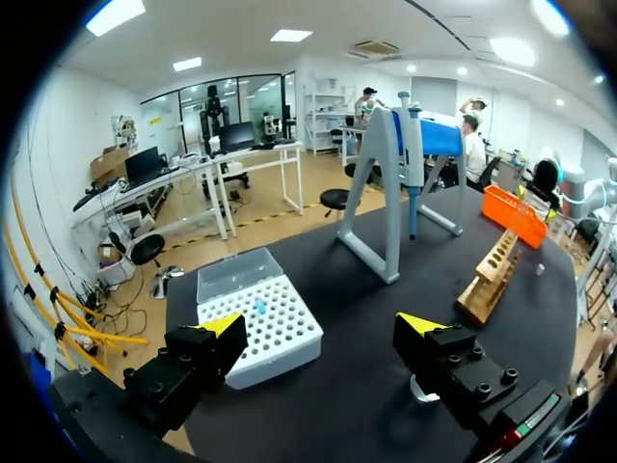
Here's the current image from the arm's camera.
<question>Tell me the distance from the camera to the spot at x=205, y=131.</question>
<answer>2.23 m</answer>
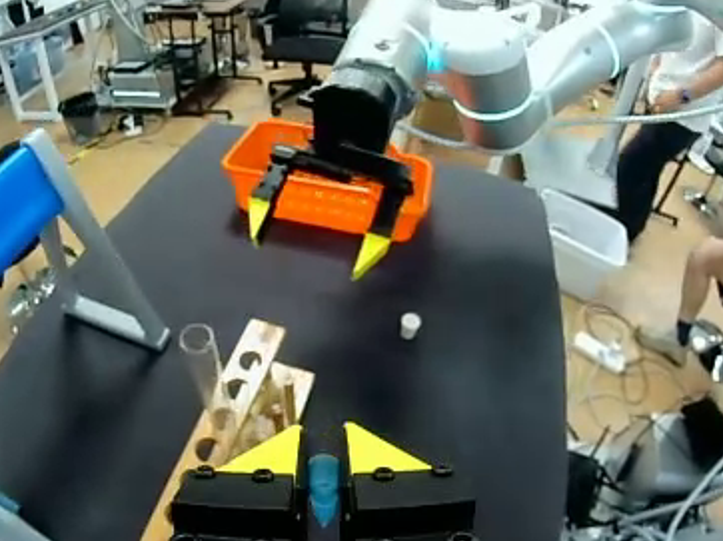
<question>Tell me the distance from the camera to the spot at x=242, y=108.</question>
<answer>2.48 m</answer>
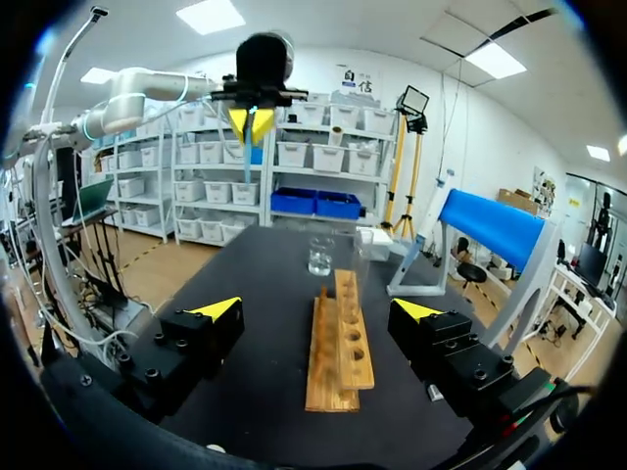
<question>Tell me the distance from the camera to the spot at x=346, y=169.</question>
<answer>1.89 m</answer>
